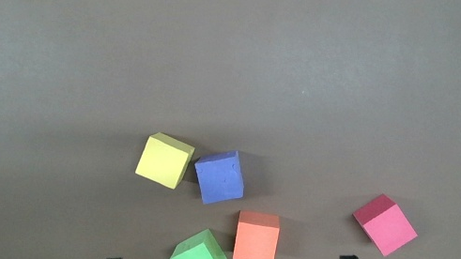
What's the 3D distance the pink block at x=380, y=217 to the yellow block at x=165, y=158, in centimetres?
Approximately 32.5 centimetres

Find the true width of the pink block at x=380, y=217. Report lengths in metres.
Approximately 0.059 metres

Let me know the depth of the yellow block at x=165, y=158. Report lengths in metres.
Approximately 0.526 metres

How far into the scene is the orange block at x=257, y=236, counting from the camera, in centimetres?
Approximately 53.6 centimetres

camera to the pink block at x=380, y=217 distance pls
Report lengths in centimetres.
Approximately 53.0 centimetres

